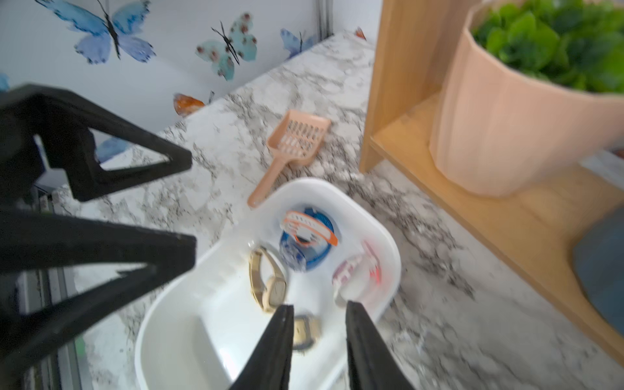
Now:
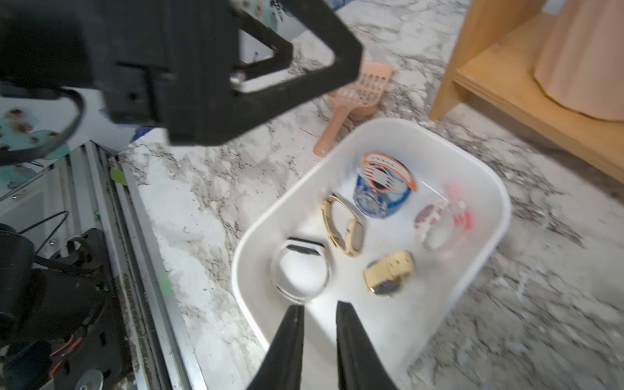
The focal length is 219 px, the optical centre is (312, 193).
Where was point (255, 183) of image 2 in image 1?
[190, 231]
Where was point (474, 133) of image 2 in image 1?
[395, 187]
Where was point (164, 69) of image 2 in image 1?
moved
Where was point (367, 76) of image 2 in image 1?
[308, 126]
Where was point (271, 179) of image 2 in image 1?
[206, 228]
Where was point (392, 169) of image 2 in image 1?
[311, 228]
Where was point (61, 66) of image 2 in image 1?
moved
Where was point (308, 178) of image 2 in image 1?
[228, 237]
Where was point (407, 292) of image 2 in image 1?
[319, 349]
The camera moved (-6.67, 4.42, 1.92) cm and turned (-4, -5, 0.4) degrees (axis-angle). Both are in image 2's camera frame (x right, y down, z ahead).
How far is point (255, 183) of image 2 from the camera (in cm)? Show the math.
In image 1: (190, 231)
Lens distortion: small
With the camera's turn undone = (190, 231) rotated by (4, 5, -0.4) degrees = (215, 215)
Disparity in x = 215 − 255 = -40 px
Pixels from centre = 215 − 312 = -97 px
Depth = (focal length × move right − pixels from centre × move ahead) / disparity = (219 × (-6.67) − (-97) × 1.92) / (-40) = (-1460.73 − (-186.24)) / (-40) = -1274.49 / (-40) = 31.9 cm
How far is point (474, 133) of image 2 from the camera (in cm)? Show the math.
In image 1: (395, 187)
Lens distortion: small
With the camera's turn undone = (395, 187) rotated by (4, 5, -0.4) degrees = (418, 170)
Disparity in x = 418 − 474 = -56 px
Pixels from centre = 418 − 312 = 106 px
Depth = (focal length × move right − pixels from centre × move ahead) / disparity = (219 × (-6.67) − 106 × 1.92) / (-56) = (-1460.73 − 203.52) / (-56) = -1664.25 / (-56) = 29.7 cm
